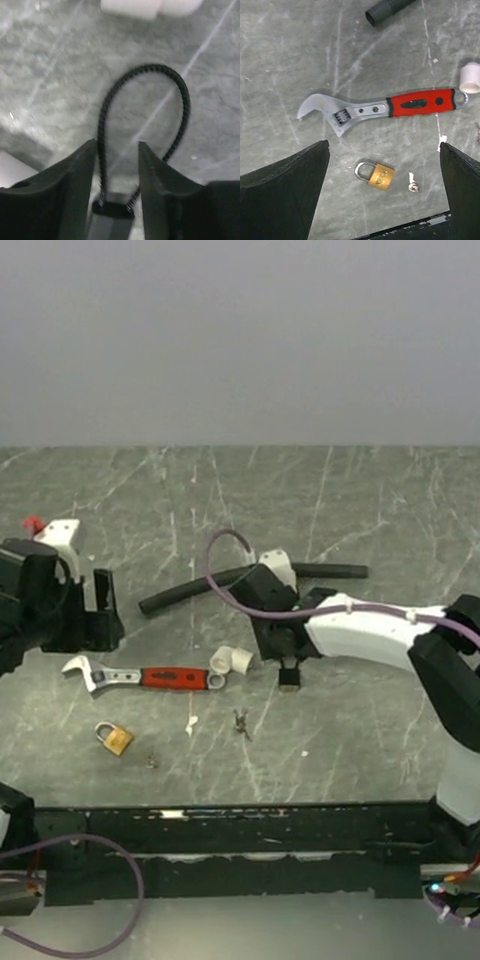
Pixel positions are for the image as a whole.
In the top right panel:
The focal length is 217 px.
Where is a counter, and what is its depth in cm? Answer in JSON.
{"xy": [245, 64], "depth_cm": 27.6}
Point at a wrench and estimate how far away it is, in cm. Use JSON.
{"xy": [380, 107], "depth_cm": 31.2}
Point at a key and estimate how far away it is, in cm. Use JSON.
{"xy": [412, 182], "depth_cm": 35.1}
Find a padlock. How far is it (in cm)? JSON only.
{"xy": [376, 176], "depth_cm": 32.5}
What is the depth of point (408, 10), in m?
0.314
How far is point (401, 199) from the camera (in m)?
0.351
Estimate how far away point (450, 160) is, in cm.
12.1
